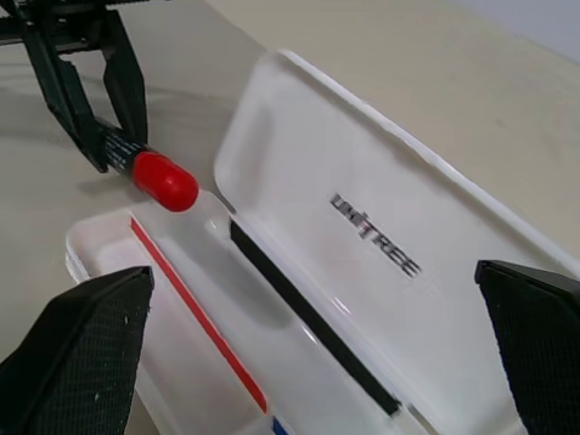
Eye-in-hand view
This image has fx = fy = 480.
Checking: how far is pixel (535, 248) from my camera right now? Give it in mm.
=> 175 millimetres or so.
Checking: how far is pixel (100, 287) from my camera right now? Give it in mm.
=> 81 millimetres or so.
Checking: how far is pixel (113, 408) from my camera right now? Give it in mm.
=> 76 millimetres or so.
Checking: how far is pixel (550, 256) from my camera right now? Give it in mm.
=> 172 millimetres or so.
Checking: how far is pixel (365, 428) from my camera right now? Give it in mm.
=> 207 millimetres or so.
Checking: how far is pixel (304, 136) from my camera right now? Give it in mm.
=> 246 millimetres or so.
